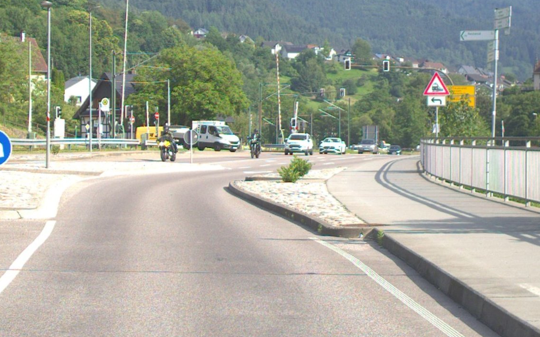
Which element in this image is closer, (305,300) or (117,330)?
(117,330)

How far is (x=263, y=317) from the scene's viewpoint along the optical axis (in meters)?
13.2

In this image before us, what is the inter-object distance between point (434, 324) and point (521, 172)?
17.8 m

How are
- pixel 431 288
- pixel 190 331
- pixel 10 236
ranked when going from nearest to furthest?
pixel 190 331 → pixel 431 288 → pixel 10 236

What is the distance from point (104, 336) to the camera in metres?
11.6

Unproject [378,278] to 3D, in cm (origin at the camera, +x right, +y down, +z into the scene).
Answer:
(110, 111, 1672)

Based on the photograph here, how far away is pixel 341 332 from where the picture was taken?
12.2 metres

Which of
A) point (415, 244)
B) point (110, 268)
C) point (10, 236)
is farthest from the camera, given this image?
point (10, 236)

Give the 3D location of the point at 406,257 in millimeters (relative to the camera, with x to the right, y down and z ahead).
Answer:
(1618, 1047, 19464)

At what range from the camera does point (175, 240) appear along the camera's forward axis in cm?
2131

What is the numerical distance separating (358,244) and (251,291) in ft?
20.1

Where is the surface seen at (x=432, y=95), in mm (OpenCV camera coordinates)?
(5143, -2295, 51805)

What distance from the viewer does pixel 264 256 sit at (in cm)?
1892

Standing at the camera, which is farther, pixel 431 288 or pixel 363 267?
pixel 363 267

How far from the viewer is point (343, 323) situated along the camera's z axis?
1281 cm

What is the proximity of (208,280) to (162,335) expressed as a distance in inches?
172

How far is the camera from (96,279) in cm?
1587

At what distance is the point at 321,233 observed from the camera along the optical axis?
2370 centimetres

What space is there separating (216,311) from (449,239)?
7130mm

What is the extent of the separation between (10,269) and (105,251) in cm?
227

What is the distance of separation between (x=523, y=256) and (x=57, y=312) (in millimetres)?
6053

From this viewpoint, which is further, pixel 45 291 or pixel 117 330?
pixel 45 291

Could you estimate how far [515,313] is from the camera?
479 inches
